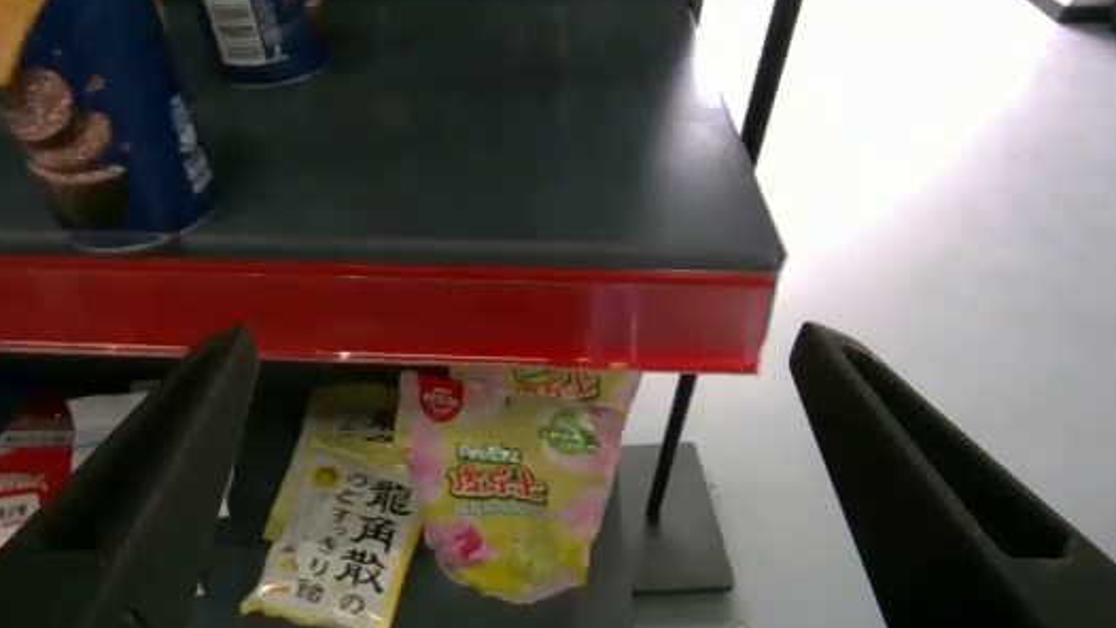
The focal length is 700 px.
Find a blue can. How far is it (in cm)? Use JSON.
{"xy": [264, 22], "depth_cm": 35.1}
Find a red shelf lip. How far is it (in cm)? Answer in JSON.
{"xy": [660, 319], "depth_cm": 25.8}
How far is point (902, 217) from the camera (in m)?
1.56
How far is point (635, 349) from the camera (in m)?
0.26
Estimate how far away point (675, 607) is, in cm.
104.8
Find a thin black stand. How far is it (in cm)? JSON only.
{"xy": [684, 565], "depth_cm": 107.1}
